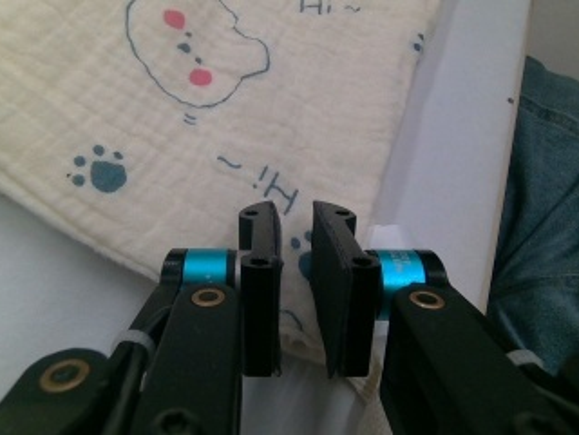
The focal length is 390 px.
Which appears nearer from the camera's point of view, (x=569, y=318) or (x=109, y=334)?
(x=109, y=334)

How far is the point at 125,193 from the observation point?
0.12 m

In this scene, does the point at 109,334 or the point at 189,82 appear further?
the point at 189,82

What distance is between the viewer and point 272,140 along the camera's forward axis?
0.452ft

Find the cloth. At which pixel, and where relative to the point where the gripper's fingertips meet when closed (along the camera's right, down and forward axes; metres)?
(170,136), offset (-0.039, -0.034, 0.014)

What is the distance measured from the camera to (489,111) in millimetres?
166

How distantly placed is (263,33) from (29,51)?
0.09 meters

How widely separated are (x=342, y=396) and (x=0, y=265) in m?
0.10

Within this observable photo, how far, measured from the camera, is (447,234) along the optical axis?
13.4 cm

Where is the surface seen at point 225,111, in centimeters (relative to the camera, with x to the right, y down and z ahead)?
(-2.3, -3.8, 13.9)

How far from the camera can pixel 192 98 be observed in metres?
0.14

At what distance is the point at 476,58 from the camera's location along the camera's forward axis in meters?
0.18

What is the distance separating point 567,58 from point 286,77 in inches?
58.40

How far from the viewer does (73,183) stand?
109mm

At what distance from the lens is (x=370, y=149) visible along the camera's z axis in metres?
0.14

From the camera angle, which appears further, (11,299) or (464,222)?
(464,222)

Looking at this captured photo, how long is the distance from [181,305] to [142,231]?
55mm

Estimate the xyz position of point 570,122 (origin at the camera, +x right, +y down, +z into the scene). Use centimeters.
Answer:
(19.8, -6.7, 29.5)
